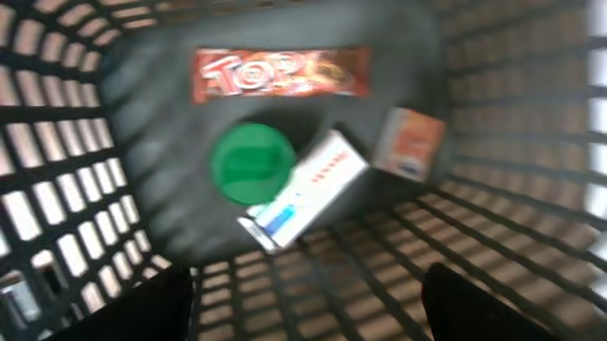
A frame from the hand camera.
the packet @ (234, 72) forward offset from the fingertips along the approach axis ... 22.9 centimetres
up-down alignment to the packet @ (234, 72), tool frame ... 2.8 centimetres up
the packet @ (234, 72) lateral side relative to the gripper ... left
